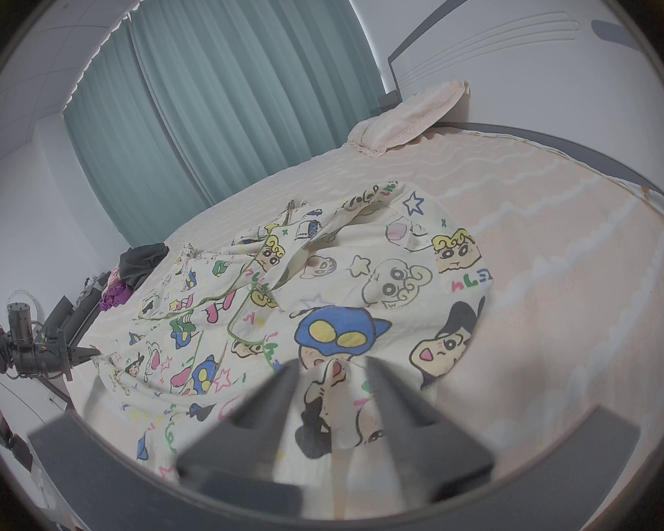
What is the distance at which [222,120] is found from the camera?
1.143 meters

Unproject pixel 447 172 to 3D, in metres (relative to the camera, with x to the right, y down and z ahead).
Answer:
(0.193, -0.155, 0.270)

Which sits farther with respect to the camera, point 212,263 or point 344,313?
point 212,263

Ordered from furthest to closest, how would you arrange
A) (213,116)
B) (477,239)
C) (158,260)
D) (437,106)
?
(213,116), (158,260), (437,106), (477,239)

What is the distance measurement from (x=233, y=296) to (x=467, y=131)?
782mm

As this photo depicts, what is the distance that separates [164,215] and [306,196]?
2.143m

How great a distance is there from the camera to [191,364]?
0.148 meters

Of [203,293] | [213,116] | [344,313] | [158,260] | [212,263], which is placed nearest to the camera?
[344,313]

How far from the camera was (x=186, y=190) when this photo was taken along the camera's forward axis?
1.462 meters

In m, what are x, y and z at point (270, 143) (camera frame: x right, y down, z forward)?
(-0.483, -0.962, 1.298)

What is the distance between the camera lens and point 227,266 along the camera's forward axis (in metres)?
0.244

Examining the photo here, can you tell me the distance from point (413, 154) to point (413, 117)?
22.3 cm

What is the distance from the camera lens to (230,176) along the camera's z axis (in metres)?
1.434

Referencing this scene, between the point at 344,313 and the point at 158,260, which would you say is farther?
the point at 158,260

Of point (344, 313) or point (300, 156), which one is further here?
point (300, 156)

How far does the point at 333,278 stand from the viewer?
0.545 feet

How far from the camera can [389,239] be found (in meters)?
0.179

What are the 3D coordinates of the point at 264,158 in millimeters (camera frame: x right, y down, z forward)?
(-550, -872, 1367)

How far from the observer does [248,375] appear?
4.30 inches

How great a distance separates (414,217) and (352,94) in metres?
1.596

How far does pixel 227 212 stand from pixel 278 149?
36.35 inches

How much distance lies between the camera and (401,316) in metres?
0.095

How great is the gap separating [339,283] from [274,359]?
7.9cm
